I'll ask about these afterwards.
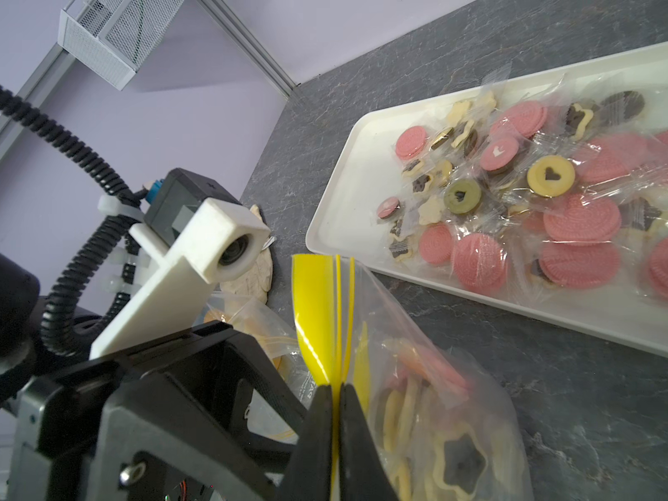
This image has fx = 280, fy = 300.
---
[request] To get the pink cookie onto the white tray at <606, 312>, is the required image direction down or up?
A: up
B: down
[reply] B
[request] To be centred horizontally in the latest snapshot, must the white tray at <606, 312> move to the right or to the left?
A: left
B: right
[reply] A
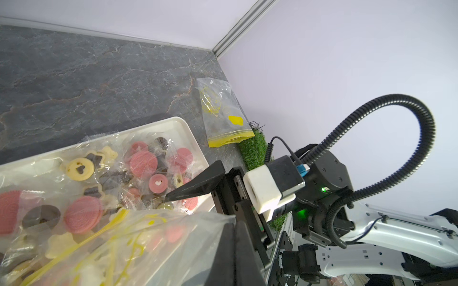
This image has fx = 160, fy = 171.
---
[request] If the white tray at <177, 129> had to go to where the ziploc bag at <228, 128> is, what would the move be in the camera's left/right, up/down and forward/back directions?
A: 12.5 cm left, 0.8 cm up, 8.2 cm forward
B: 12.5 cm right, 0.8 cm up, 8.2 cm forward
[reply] B
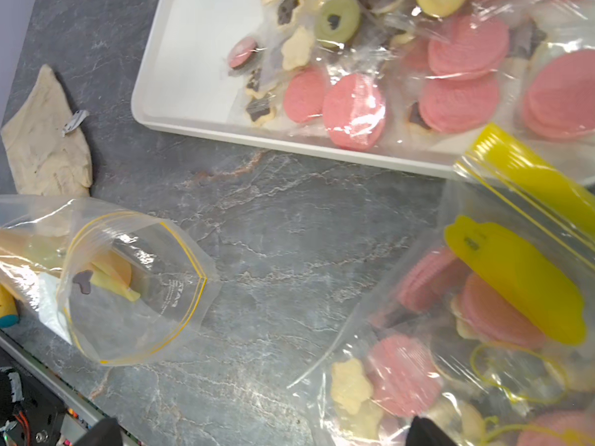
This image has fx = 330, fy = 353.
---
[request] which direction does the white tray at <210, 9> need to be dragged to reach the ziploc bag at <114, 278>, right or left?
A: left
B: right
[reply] A
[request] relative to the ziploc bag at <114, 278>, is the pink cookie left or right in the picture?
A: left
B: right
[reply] B
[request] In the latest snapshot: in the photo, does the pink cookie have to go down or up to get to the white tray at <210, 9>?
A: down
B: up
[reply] B
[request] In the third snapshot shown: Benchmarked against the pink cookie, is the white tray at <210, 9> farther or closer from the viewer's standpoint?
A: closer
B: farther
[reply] B
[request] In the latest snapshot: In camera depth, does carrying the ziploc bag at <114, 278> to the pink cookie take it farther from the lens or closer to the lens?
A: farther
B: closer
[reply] B
